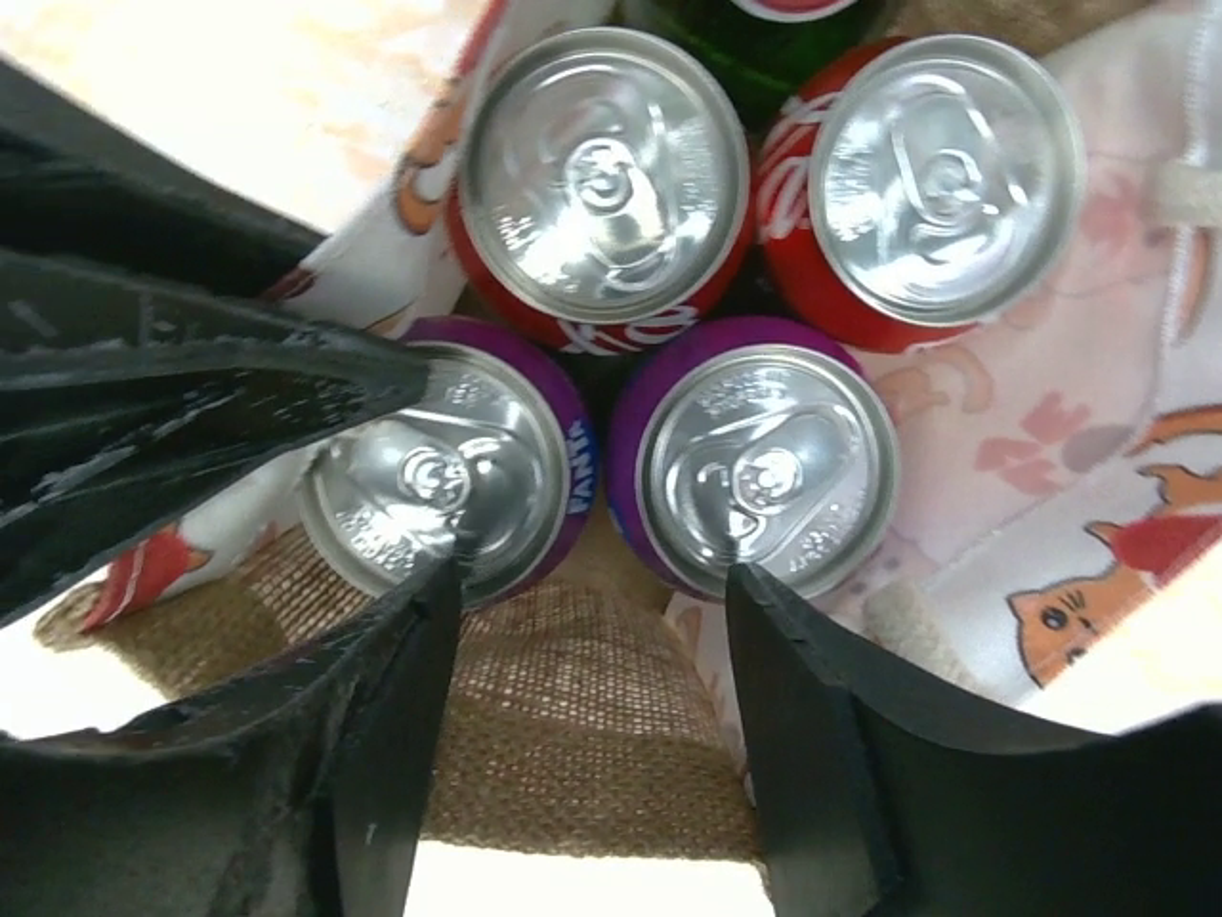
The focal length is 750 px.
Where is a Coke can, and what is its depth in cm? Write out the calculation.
Position in the image: (600, 228)
Opposite edges: (534, 337), (677, 50)
Apparent size = sqrt((677 - 534)**2 + (337 - 50)**2) = 321 px
True size ~ 5.8 cm
Distance = focal length * true size / apparent size = 750 * 5.8 / 321 = 13.6 cm
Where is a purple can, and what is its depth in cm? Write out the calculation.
Position in the image: (482, 472)
Opposite edges: (374, 595), (548, 360)
Apparent size = sqrt((548 - 374)**2 + (595 - 360)**2) = 292 px
True size ~ 5.5 cm
Distance = focal length * true size / apparent size = 750 * 5.5 / 292 = 14.1 cm
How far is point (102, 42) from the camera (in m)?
0.237
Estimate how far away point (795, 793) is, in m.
0.091
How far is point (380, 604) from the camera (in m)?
0.112
